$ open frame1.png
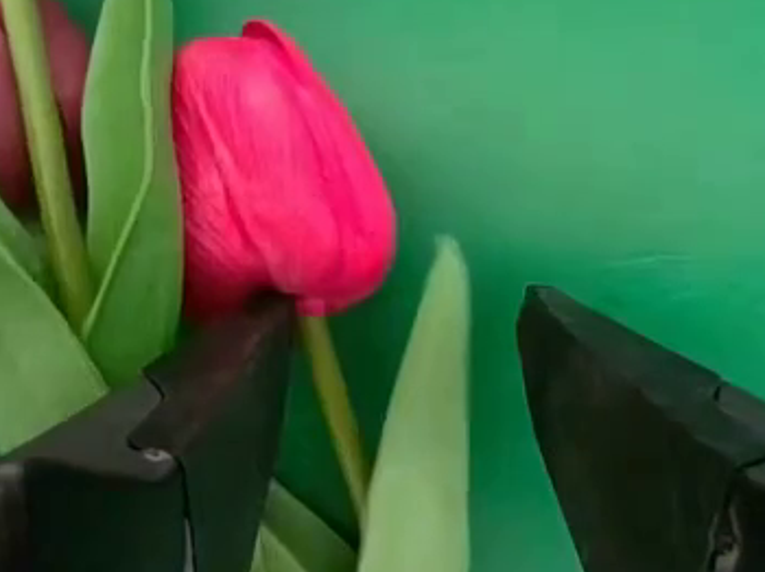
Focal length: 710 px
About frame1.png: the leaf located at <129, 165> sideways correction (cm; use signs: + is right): -4
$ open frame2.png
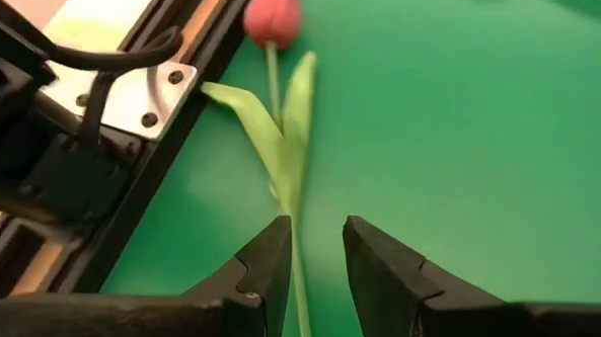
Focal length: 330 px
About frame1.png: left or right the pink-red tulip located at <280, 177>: left
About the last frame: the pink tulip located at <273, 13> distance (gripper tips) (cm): 15
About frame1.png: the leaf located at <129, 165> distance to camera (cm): 10
